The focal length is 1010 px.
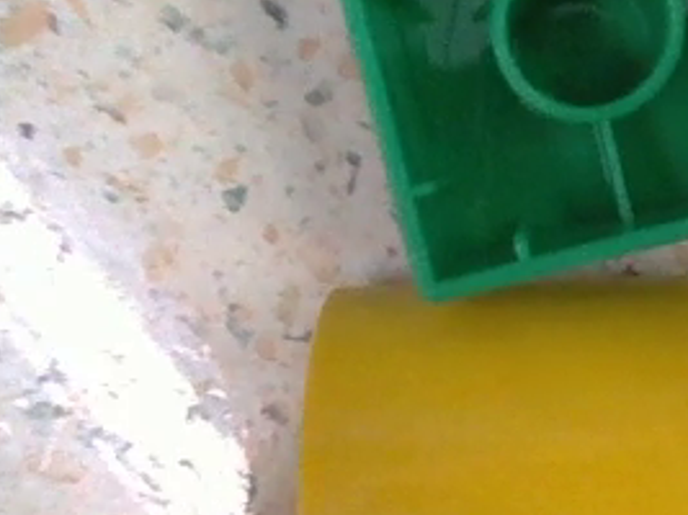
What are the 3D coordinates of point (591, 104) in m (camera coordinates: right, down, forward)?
(0.021, -0.013, 0.083)

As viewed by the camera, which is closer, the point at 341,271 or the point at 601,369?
the point at 601,369

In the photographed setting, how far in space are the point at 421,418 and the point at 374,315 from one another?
0.011 m

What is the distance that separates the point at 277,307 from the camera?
97mm

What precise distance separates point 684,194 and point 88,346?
57 millimetres

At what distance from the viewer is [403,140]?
0.072 m

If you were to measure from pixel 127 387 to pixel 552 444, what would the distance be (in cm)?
4.6

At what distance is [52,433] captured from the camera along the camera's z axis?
103mm

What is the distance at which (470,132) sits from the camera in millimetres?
88

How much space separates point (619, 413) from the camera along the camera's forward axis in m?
0.071

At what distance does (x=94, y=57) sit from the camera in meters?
0.098

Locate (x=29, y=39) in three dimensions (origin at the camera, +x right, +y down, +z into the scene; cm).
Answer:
(-2.8, -2.0, 9.9)

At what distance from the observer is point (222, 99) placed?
0.096m

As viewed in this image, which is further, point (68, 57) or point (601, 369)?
point (68, 57)

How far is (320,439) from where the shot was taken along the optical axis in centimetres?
7.5

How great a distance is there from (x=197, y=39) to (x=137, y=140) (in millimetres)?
11

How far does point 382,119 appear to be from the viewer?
0.070m

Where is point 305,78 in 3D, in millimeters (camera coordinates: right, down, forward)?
(-3, -16, 94)

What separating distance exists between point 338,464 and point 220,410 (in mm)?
28

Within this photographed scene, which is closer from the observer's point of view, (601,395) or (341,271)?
(601,395)
